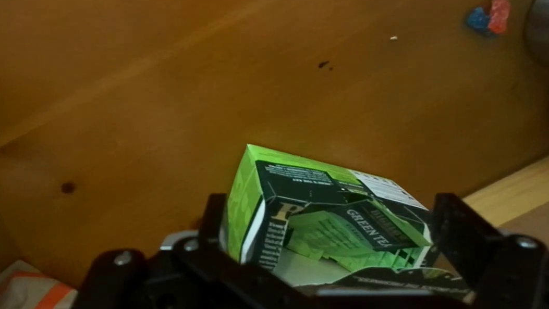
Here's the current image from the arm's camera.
deeper of the spot at pixel (4,232) and the spot at pixel (172,268): spot at pixel (4,232)
depth reading for the spot at pixel (220,150) (centimetres): 28.5
distance from camera to the spot at pixel (31,70) (centimetres): 23.7
depth at the spot at pixel (178,169) (centimetres): 28.4
lens-to-spot at pixel (533,88) distance (centimetres): 31.8
